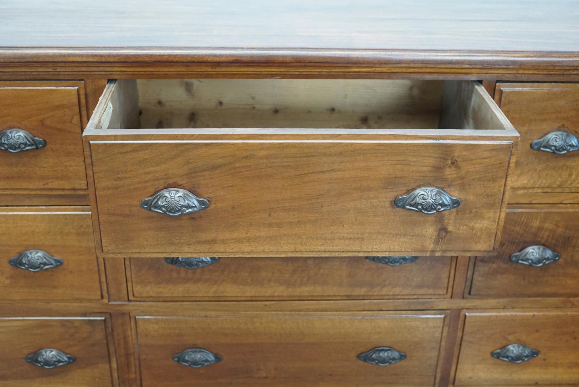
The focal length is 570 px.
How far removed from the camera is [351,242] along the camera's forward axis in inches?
30.1

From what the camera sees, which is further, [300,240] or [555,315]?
[555,315]

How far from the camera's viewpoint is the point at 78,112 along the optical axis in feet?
2.76

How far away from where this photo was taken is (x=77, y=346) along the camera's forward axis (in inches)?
40.4

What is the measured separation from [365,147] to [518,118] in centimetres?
30

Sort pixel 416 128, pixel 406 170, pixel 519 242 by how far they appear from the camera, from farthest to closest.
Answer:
pixel 416 128 → pixel 519 242 → pixel 406 170

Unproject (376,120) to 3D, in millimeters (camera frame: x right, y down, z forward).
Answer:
(169, -143, 1120)

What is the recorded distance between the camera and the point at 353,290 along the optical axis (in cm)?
99

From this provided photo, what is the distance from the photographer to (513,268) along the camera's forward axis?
3.23 ft

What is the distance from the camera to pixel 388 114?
112 centimetres

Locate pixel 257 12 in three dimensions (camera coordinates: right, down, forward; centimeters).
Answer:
(-6, -32, 101)

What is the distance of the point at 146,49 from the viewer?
800 mm

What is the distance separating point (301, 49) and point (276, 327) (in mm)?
490

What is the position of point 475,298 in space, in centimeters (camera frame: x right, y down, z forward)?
(33, 19, 101)

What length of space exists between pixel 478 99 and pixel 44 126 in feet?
2.10

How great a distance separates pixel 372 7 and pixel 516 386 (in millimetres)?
773

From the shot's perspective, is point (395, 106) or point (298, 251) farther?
point (395, 106)

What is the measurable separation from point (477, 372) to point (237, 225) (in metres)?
0.61

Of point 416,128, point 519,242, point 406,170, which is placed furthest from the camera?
point 416,128

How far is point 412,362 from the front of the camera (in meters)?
1.06

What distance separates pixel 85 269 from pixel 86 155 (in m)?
0.33

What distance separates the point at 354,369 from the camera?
106 cm

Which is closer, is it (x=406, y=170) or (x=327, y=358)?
(x=406, y=170)
